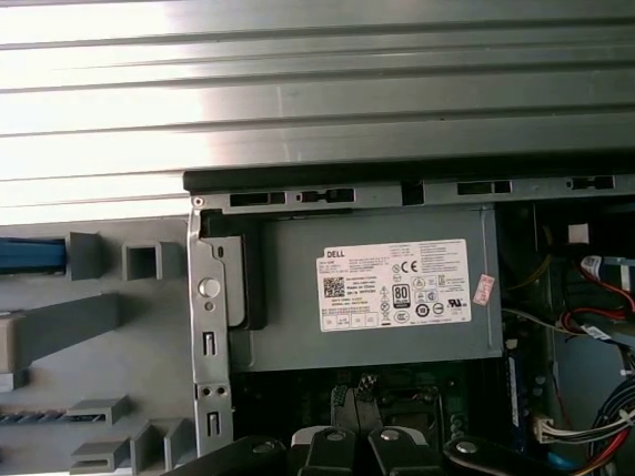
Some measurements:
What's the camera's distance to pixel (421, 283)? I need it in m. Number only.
0.222

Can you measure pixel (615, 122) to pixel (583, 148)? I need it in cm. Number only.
3.8

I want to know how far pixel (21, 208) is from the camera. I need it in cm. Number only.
38.1

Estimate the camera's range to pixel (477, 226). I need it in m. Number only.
0.223

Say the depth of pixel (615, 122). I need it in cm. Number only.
38.0

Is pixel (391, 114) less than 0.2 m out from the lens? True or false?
false

